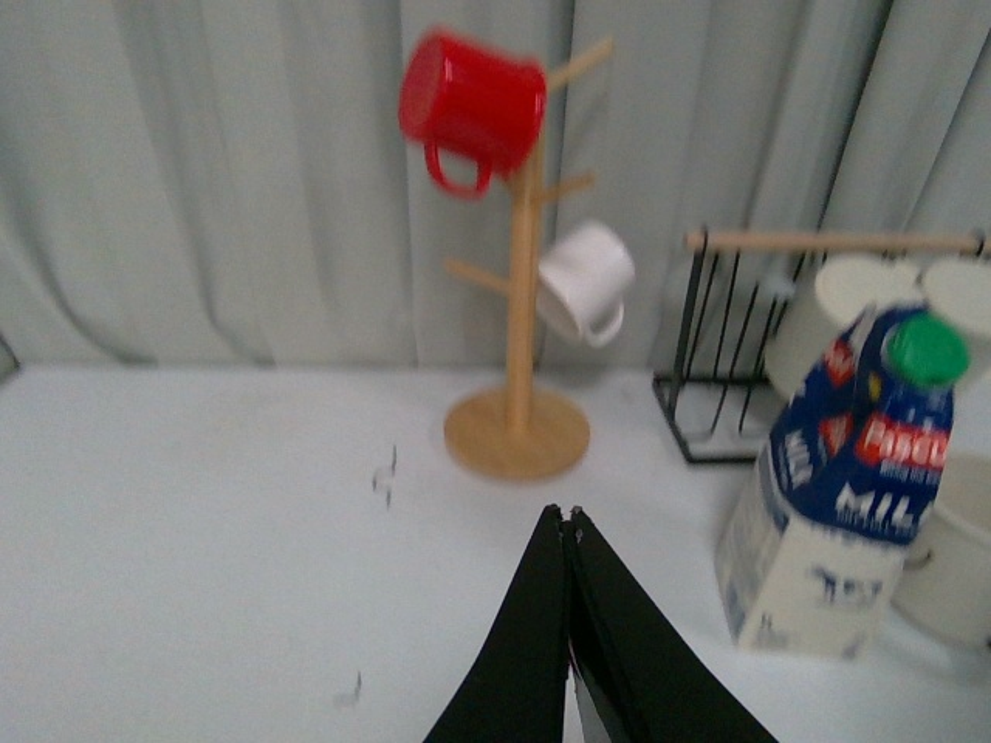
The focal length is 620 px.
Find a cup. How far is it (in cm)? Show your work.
Location: (586, 271)
Edge pixels: (568, 340), (598, 223)
Apparent size = √((598 - 568)² + (340 - 223)²) = 121 px
Physical size ≈ 9.5 cm
Depth = focal length × physical size / apparent size = 620 × 9.5 / 121 = 48.7 cm
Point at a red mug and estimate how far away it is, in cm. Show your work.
Location: (473, 101)
Edge pixels: (402, 96), (535, 142)
Apparent size = √((535 - 402)² + (142 - 96)²) = 141 px
Physical size ≈ 8.5 cm
Depth = focal length × physical size / apparent size = 620 × 8.5 / 141 = 37.4 cm
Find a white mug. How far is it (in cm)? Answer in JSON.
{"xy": [847, 285], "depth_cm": 43.1}
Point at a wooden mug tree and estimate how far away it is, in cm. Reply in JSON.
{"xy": [514, 432], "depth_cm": 52.2}
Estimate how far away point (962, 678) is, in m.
0.354
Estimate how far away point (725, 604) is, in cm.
39.0
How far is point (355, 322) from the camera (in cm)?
59.1
